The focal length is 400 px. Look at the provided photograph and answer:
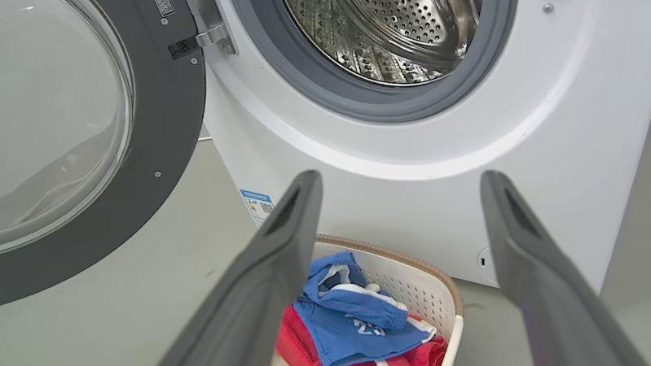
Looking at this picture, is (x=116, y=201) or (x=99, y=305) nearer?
(x=116, y=201)

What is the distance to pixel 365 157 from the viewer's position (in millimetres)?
567

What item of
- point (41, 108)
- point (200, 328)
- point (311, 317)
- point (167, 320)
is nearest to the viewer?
point (200, 328)

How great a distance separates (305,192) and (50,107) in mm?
450

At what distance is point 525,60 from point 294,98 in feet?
1.021

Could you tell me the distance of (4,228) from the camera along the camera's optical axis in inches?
18.57

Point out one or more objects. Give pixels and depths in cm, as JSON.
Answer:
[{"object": "door", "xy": [160, 115], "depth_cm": 52.2}]

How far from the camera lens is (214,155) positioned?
1.174m

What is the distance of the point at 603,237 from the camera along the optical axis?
1.442ft

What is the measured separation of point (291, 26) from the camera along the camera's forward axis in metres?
0.572

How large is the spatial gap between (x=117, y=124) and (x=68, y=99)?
0.178 ft

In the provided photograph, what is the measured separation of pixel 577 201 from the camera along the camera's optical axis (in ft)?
1.392

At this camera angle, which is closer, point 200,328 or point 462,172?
point 200,328

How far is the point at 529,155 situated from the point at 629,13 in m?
0.173

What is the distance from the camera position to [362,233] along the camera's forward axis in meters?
0.665

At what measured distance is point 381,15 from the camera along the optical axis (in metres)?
0.813

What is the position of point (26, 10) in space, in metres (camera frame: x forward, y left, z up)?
(0.407, 0.278, 0.162)

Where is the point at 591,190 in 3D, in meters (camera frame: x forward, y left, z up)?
(0.406, -0.294, -0.010)
